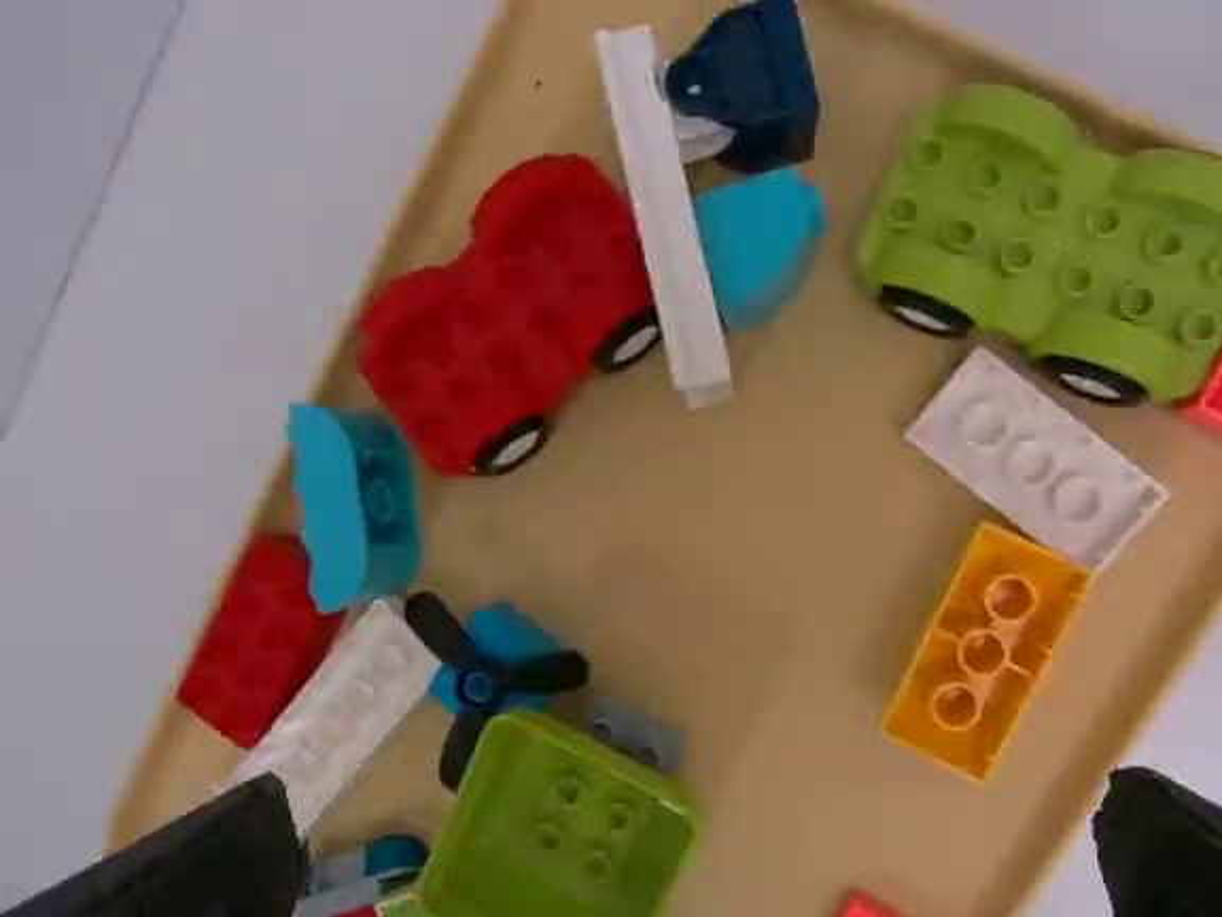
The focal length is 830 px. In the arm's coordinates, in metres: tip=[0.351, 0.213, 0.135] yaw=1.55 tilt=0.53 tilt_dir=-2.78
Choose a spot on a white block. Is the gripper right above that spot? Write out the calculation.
White block: at (643, 122)
Where the gripper would land: (811, 645)
Offset right in the image ≈ -0.038 m
Offset up in the image ≈ 0.142 m
Image right, in the arm's axes = (cos(yaw), sin(yaw)) = (cos(1.55), sin(1.55)) = (0.021, 1.000)
Image up, in the arm's axes = (-sin(yaw), cos(yaw)) = (-1.000, 0.021)
Move = offset right * image right + offset up * image up = -0.038 * (0.021, 1.000) + 0.142 * (-1.000, 0.021) = (-0.143, -0.035) m
New position = tip + move = (0.351, 0.213) + (-0.143, -0.035) = (0.208, 0.178) m
Distance to move = sqrt((-0.143)^2 + (-0.035)^2) = 0.147 m
Lined up (within 0.02 m)? 0.147 >= 0.02, so no
